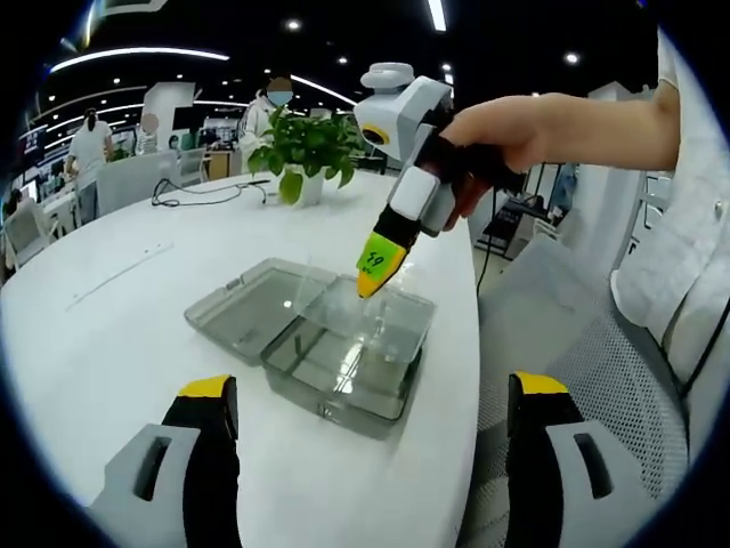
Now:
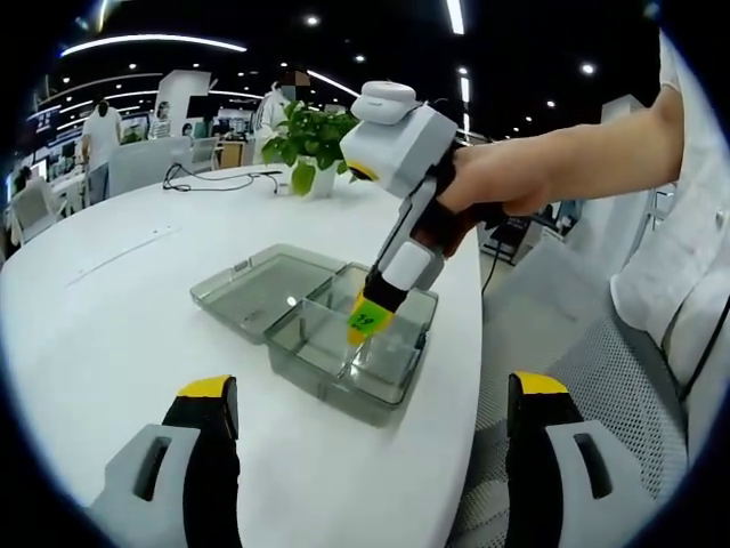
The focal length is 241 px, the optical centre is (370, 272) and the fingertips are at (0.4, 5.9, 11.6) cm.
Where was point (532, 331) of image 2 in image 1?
[528, 331]
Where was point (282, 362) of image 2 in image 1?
[279, 382]
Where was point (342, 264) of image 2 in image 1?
[334, 276]
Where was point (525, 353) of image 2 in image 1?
[523, 354]
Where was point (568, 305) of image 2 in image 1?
[565, 301]
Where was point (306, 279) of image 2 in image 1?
[298, 294]
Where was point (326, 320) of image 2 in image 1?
[321, 335]
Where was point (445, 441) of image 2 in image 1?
[447, 449]
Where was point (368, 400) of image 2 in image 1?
[368, 416]
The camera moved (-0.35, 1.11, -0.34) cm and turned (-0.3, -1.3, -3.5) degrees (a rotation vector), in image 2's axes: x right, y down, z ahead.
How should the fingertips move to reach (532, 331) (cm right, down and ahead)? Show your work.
In image 1: (528, 331)
Lens distortion: too large to triangulate
Depth by eye ≈ 24.0 cm
Right of the camera ≈ 19.8 cm
Down from the camera ≈ 7.2 cm
From the fingertips = (right, down, depth) - fingertips = (19.8, 7.2, 24.0) - (0.4, 5.9, 11.6) = (19.4, 1.3, 12.4) cm
Would closing now pinch that exact spot? no
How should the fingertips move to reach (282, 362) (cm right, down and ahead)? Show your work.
In image 1: (279, 382)
Lens distortion: too large to triangulate
Depth by eye ≈ 17.1 cm
Right of the camera ≈ -6.9 cm
Down from the camera ≈ 7.1 cm
From the fingertips = (right, down, depth) - fingertips = (-6.9, 7.1, 17.1) - (0.4, 5.9, 11.6) = (-7.3, 1.2, 5.5) cm
Would closing now pinch that exact spot? no
